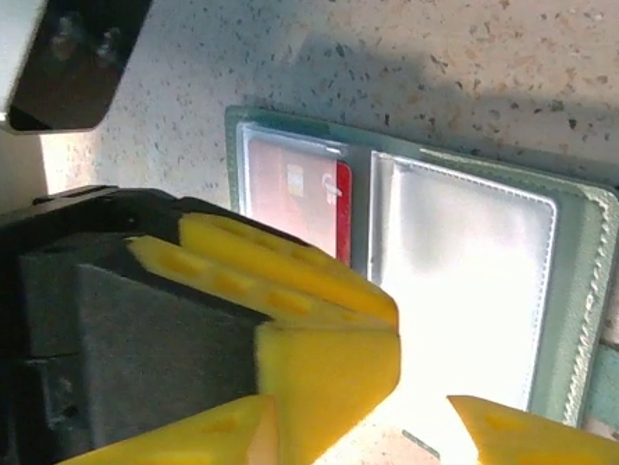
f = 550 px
[request] Suppose the grey-green bifold card holder at (493, 255) gets bumped leftward in the photo. Does that move it toward the centre?
[reply] yes
[request] Turning the camera which way, left or right, would succeed in moving the grey-green bifold card holder at (493, 255) toward the centre of the frame?
[reply] right
